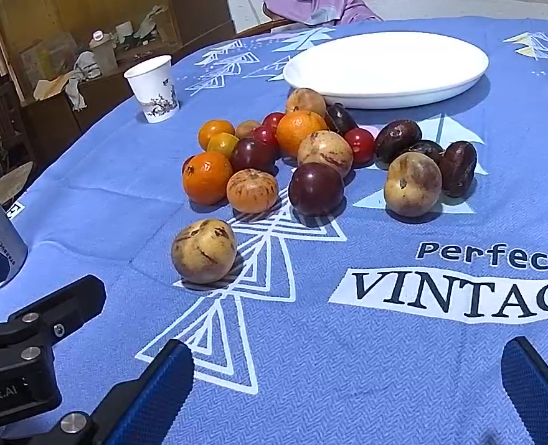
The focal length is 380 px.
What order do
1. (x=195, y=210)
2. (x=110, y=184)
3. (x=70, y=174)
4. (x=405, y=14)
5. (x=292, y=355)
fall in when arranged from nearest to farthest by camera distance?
1. (x=292, y=355)
2. (x=195, y=210)
3. (x=110, y=184)
4. (x=70, y=174)
5. (x=405, y=14)

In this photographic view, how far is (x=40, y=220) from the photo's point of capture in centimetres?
40.9

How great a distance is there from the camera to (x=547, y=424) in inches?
2.58

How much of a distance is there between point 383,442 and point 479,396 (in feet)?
0.170

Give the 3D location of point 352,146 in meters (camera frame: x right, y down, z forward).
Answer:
(0.065, -0.064, 0.314)

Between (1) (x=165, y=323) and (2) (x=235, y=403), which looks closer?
(2) (x=235, y=403)

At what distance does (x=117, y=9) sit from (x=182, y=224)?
174.4 centimetres

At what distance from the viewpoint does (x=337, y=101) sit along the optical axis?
380 mm

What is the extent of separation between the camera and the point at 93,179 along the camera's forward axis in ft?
1.458

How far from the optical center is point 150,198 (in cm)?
37.4

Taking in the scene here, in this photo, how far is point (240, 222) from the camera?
0.308 m

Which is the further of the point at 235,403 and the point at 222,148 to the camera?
the point at 222,148

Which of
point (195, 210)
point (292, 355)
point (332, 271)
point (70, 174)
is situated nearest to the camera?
point (292, 355)

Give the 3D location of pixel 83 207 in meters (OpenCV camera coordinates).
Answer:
(-0.218, -0.018, 0.398)

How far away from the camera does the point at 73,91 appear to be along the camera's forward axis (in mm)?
1424

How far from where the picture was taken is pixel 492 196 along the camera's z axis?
25.4 cm

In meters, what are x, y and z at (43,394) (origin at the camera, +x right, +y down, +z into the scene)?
(-0.079, 0.054, 0.100)

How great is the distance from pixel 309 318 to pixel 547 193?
20.4 cm

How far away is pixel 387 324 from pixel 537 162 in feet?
0.690

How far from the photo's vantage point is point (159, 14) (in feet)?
4.366

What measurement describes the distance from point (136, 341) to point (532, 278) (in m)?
0.255

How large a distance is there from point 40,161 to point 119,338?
6.224 feet

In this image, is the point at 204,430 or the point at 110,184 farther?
the point at 110,184
